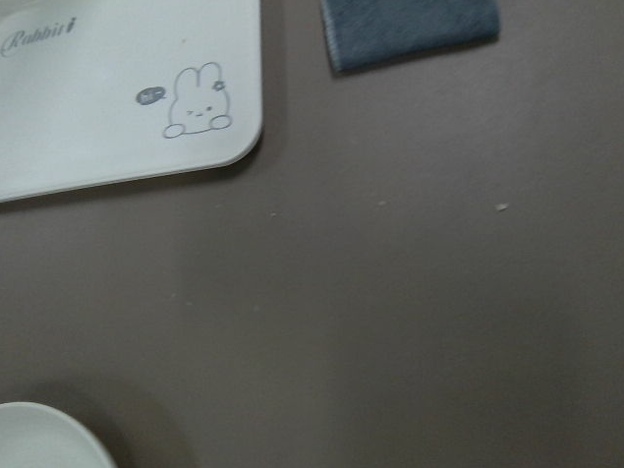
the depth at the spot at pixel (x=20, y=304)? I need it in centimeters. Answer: The depth is 37.1 centimeters.
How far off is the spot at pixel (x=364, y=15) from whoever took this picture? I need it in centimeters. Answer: The camera is 34.1 centimeters from the spot at pixel (x=364, y=15).
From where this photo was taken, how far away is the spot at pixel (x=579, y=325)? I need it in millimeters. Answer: Close to 265 millimeters.
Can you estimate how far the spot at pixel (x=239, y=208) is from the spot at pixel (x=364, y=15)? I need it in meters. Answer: Estimated: 0.173 meters.
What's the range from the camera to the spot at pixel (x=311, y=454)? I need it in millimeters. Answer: 288 millimeters or so.
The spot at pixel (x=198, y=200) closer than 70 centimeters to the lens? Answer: yep
